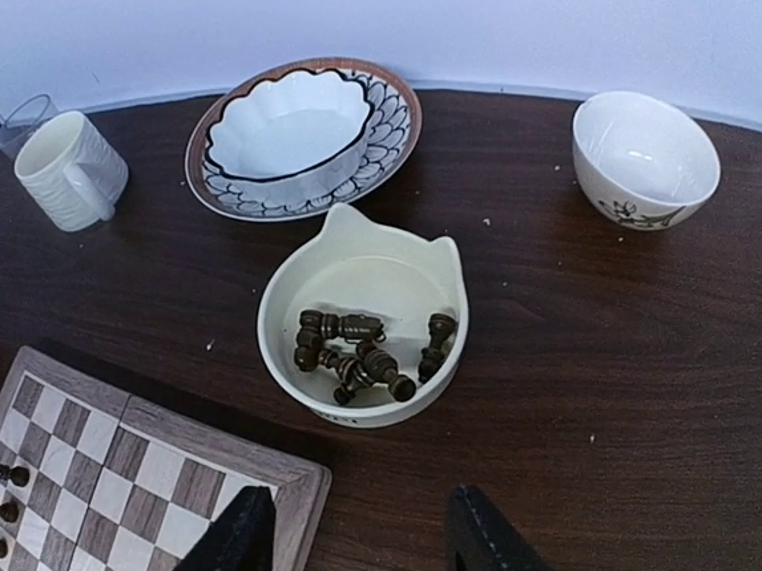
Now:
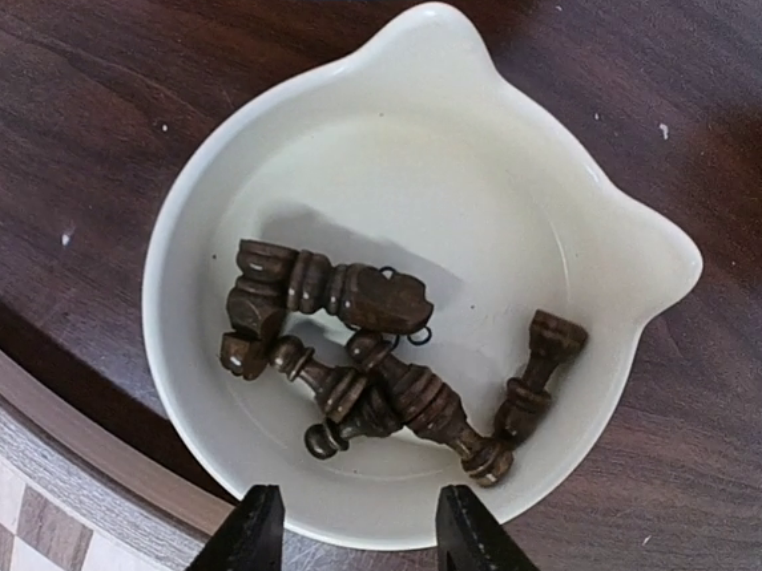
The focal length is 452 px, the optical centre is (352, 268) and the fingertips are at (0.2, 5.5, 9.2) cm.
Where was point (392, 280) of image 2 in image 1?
[364, 318]
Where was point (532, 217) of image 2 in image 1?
[420, 279]
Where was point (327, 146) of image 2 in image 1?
[325, 277]
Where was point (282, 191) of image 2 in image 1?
[311, 300]
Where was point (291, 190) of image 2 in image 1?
[315, 298]
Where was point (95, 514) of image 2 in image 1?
[228, 461]
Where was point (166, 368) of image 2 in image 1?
[275, 368]
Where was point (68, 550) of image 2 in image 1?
[207, 496]
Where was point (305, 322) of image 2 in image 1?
[332, 348]
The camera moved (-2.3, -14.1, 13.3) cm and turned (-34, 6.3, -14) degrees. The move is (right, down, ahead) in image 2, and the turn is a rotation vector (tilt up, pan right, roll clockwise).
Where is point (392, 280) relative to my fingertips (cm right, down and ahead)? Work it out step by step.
In image 1: (364, 318)
Lens distortion: small
Without the rotation = (364, 318) rotated by (34, -6.3, 14) degrees = (334, 28)
Parallax in y = 28 - 280 = -252 px
Pixels from centre = 28 - 268 = -240 px
Depth = (focal length * move down - pixels from centre * move ahead) / parallax = (452 * (-14.1) - (-240) * 13.3) / (-252) = (-6373.2 - (-3192)) / (-252) = -3181.2 / (-252) = 12.6 cm
Right of the camera = (x - centre x) * depth / focal length = (392 - 352) * 12.6 / 452 = 1.1 cm
Down from the camera = (y - centre y) * depth / focal length = (280 - 268) * 12.6 / 452 = 0.3 cm
From the fingertips = (right, down, depth) - fingertips = (1.1, 0.3, 12.6) - (0.2, 5.5, 9.2) = (0.9, -5.2, 3.4) cm
Between the fingers? no
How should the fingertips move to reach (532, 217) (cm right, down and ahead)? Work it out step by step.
In image 1: (420, 279)
Lens distortion: small
Without the rotation = (420, 279) rotated by (34, -6.3, 14) degrees = (408, -2)
Parallax in y = -2 - 217 = -219 px
Pixels from centre = -2 - 268 = -270 px
Depth = (focal length * move down - pixels from centre * move ahead) / parallax = (452 * (-14.1) - (-270) * 13.3) / (-219) = (-6373.2 - (-3591)) / (-219) = -2782.2 / (-219) = 12.7 cm
Right of the camera: about 5.4 cm
Down from the camera: about -1.5 cm
From the fingertips = (right, down, depth) - fingertips = (5.4, -1.5, 12.7) - (0.2, 5.5, 9.2) = (5.2, -7.0, 3.5) cm
Between the fingers? no
